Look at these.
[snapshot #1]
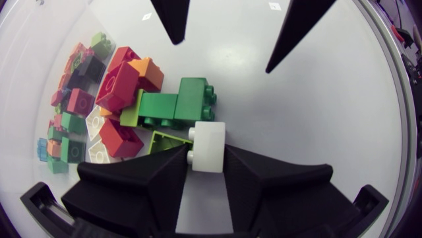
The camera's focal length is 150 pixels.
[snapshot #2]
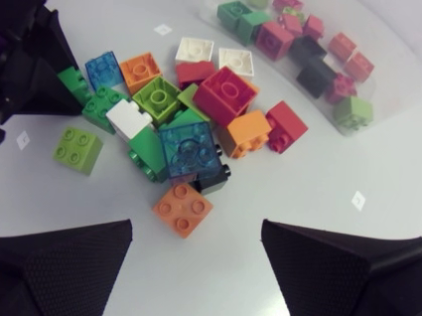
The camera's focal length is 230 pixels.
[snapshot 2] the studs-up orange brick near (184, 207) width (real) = 0.032 m.
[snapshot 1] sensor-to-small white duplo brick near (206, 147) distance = 0.092 m.
